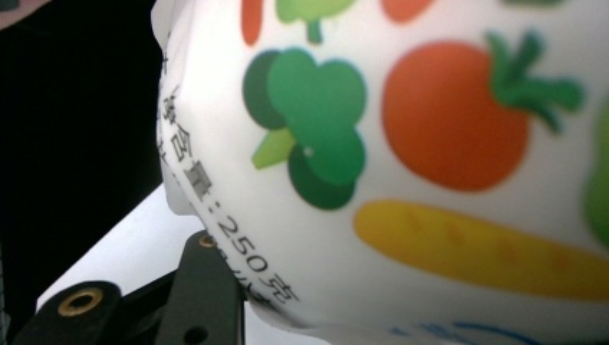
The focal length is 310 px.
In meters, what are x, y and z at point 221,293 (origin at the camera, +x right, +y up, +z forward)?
(-0.019, -0.028, 0.073)

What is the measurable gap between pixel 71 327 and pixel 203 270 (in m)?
0.028

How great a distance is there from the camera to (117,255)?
31.3cm

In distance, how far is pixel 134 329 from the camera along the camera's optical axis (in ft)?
0.232

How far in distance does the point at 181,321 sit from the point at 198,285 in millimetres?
11

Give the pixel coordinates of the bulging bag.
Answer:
[401,144]

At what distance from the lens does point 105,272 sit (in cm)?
29.8

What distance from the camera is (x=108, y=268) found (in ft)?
0.991

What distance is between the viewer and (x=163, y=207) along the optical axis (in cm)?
33.7

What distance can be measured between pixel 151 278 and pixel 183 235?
4.2 centimetres

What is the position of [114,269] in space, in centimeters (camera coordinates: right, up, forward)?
(-18.0, -9.2, 29.4)

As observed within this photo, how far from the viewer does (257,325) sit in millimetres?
168

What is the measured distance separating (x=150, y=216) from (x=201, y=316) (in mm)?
309

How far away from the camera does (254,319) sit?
17.2 cm

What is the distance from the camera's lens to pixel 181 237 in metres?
0.272
